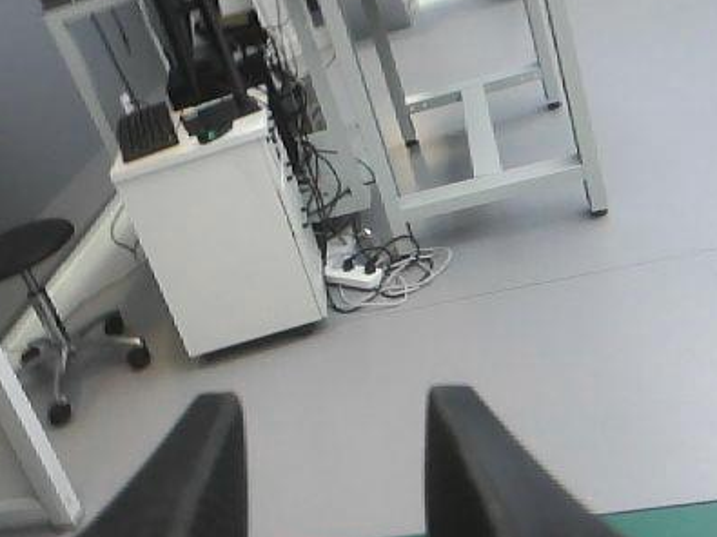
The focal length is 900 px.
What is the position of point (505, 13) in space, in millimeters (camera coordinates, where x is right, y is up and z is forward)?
(751, 1307, 4564)

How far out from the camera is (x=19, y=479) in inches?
80.26

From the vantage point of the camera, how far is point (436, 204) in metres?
2.775

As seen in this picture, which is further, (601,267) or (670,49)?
(670,49)

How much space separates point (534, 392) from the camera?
2057 millimetres

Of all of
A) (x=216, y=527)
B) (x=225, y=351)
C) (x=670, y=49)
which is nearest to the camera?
(x=216, y=527)

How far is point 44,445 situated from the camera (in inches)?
78.26

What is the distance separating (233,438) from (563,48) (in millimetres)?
2551

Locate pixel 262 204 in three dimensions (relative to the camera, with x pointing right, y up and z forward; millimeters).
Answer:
(-253, 170, 2344)

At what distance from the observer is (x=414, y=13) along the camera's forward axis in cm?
521.5

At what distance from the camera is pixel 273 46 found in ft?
9.591

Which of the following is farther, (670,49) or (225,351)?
(670,49)

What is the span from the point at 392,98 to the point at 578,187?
95.5cm

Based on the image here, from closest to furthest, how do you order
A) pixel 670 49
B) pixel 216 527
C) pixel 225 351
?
pixel 216 527
pixel 225 351
pixel 670 49

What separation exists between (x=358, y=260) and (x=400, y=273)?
155mm

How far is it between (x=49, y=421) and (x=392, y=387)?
0.974m

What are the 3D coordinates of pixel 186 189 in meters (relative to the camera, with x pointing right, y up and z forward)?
(-0.447, 0.205, 2.301)

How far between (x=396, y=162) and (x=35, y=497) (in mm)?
1836

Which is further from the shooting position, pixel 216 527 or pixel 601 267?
pixel 601 267

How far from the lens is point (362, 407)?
2176 millimetres

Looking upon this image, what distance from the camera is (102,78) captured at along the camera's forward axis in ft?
9.639

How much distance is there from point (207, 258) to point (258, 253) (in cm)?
13.7

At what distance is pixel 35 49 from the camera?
11.536 feet
